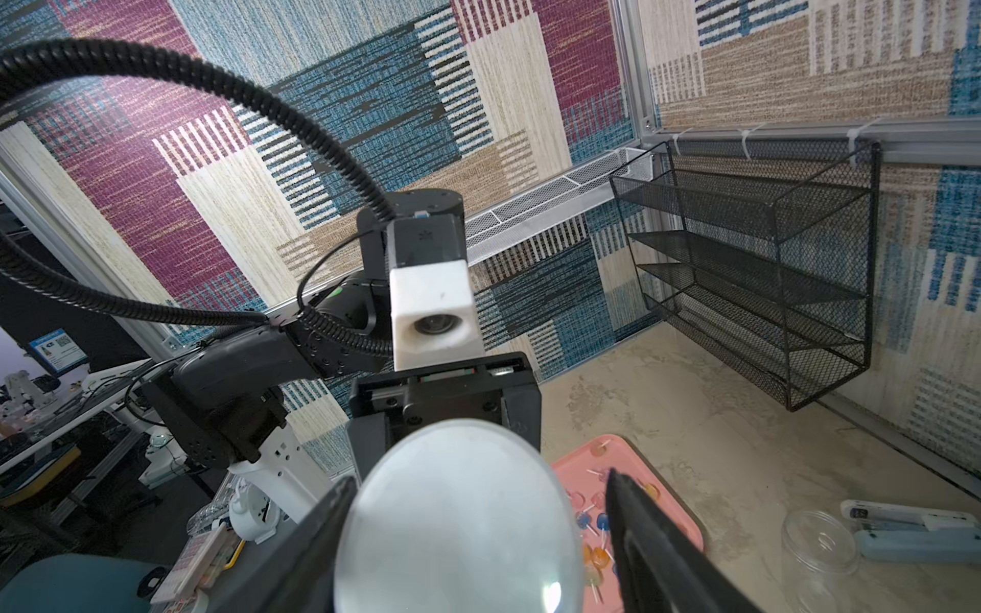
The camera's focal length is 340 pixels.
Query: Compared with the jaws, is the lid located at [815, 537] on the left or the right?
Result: right
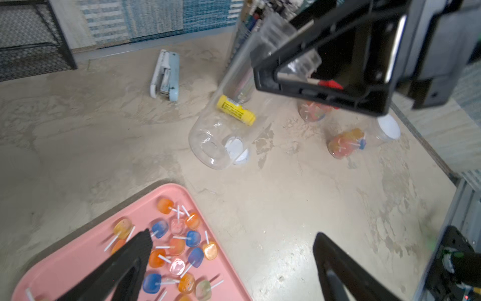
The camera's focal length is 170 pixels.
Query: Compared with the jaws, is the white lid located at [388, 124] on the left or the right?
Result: right
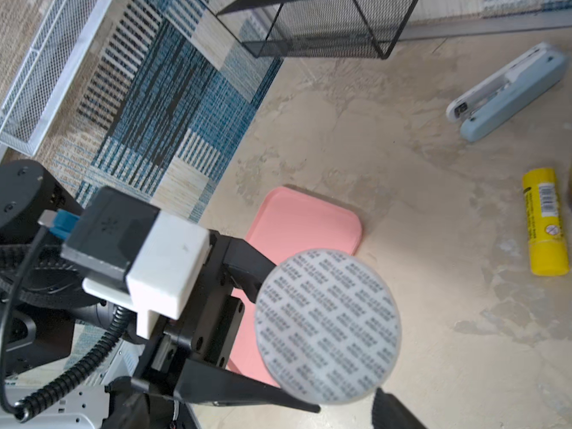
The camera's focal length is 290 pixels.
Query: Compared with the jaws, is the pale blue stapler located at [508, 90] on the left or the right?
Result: right
